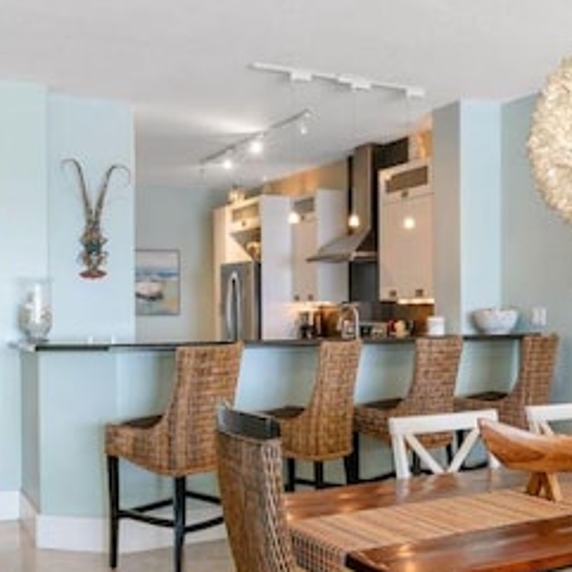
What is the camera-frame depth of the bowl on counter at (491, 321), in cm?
564.3
